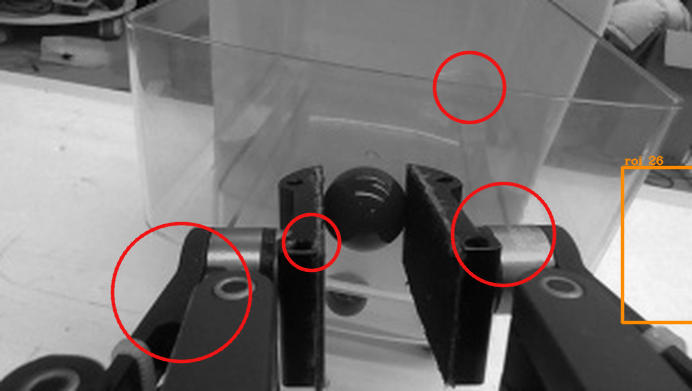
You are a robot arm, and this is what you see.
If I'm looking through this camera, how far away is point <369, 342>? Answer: 0.248 meters
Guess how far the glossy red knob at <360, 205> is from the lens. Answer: 0.105 meters
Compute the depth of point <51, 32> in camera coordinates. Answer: 2.322 meters
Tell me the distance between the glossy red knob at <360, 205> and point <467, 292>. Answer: 0.033 meters
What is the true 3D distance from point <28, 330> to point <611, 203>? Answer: 0.242 meters
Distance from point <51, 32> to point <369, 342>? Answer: 2.683 meters
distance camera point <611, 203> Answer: 0.109 meters
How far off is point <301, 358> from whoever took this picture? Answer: 0.083 meters
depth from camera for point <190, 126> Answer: 0.122 meters
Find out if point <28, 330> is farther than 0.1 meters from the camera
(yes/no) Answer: Yes
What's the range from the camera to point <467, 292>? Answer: 0.079 meters
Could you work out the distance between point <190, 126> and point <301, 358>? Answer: 0.068 meters
